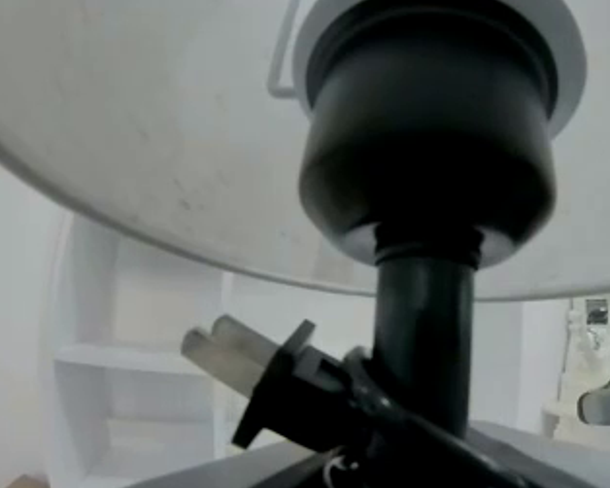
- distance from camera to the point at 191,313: 27 inches
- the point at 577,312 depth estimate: 37 inches
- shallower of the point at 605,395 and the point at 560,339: the point at 605,395
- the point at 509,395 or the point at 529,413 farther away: the point at 529,413
